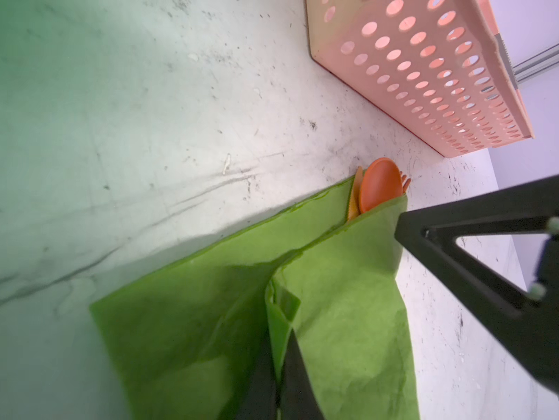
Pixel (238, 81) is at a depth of 0.120 m.
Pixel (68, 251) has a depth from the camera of 0.068 m.
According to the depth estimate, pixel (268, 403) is 0.061 m from the camera.
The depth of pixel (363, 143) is 0.187 m.
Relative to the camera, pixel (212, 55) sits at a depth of 0.114 m.
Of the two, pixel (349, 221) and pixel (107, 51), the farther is pixel (349, 221).
